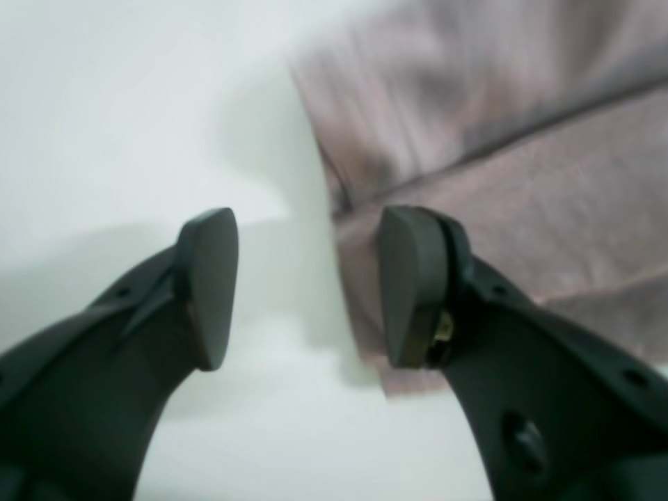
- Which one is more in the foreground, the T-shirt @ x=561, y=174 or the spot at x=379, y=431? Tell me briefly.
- Should be the T-shirt @ x=561, y=174.
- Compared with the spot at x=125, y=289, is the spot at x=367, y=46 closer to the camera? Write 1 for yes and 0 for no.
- 0
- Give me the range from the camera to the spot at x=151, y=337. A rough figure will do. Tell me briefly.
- 0.08 metres or so.
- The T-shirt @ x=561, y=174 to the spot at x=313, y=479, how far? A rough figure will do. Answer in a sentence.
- That's roughly 0.18 metres.
